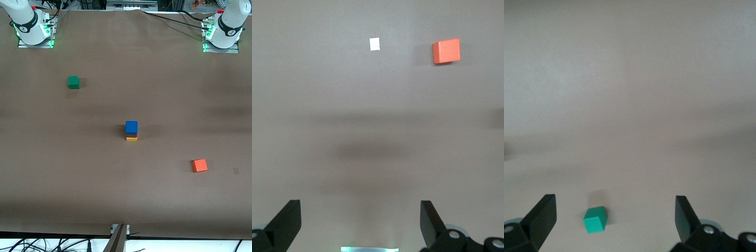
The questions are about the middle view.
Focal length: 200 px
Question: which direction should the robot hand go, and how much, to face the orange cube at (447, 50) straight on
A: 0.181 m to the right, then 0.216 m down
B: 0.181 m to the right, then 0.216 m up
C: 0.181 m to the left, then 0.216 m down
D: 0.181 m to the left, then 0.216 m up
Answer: B

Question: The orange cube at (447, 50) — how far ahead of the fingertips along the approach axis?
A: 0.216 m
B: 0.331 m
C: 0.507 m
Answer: B

